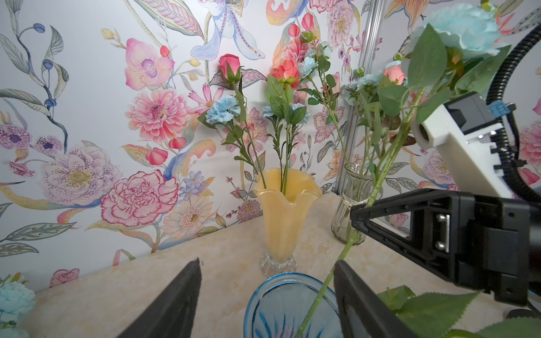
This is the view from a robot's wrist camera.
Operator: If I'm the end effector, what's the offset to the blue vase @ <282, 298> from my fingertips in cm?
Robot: I can touch the blue vase @ <282, 298> with my fingertips by moving 1.5cm to the right, 11.7cm down and 5.4cm forward.
